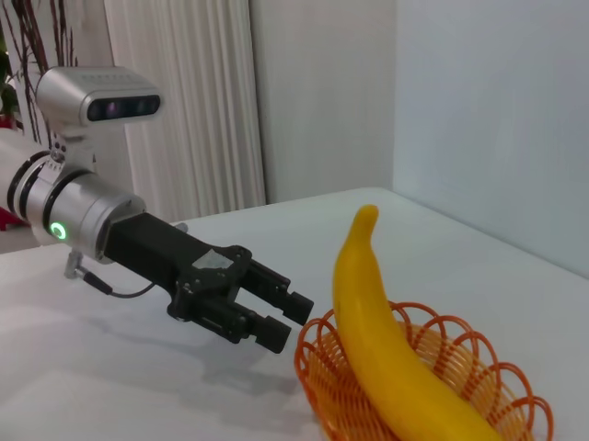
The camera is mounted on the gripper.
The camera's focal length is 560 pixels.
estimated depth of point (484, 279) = 0.530 m
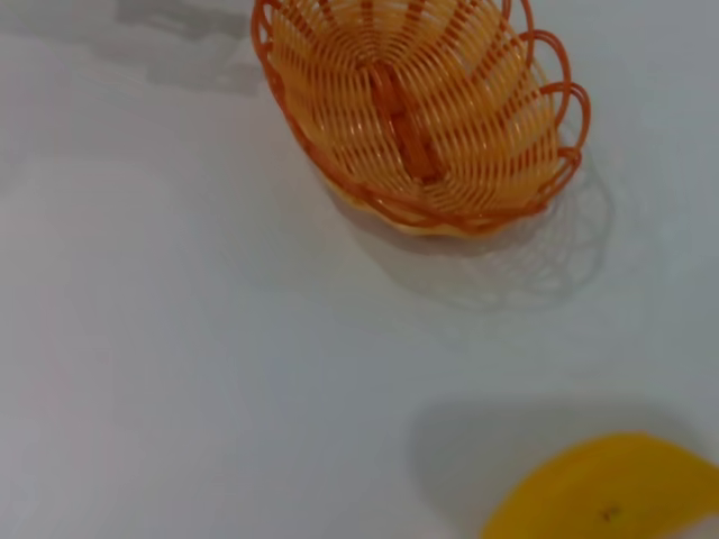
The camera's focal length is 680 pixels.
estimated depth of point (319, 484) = 0.231 m
